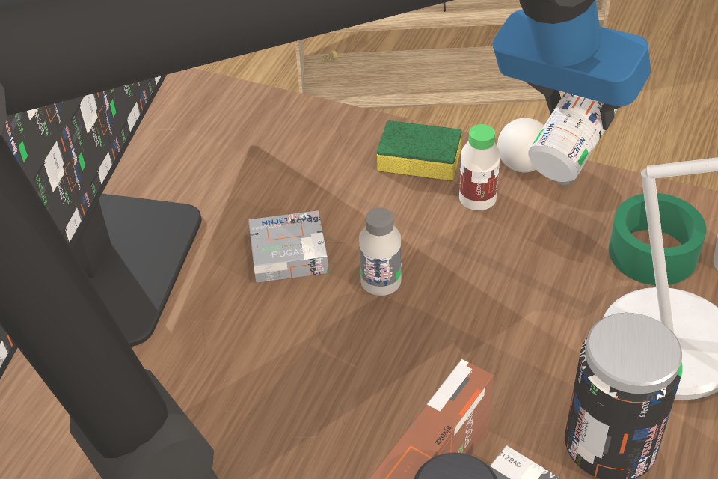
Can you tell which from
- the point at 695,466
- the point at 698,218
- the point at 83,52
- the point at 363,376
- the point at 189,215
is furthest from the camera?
the point at 189,215

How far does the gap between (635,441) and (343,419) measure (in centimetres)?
28.7

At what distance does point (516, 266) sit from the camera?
1.20 meters

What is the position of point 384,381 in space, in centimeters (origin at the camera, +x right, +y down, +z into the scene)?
(2.6, 14.7, 109.1)

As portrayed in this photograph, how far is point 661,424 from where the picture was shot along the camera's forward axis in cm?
94.5

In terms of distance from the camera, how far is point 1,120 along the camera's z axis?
1.872 ft

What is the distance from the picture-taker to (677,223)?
3.962ft

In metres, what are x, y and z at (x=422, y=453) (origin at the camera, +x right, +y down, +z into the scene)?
(0.055, 0.187, 0.921)

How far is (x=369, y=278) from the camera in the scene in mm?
1160

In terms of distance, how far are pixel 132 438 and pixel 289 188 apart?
532mm

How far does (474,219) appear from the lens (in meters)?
1.25

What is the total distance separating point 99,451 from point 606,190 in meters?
0.71

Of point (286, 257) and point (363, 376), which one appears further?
point (286, 257)

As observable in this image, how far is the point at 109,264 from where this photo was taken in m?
1.21

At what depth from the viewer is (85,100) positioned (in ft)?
3.59

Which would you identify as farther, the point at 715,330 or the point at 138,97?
the point at 138,97

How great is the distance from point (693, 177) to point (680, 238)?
126.1cm
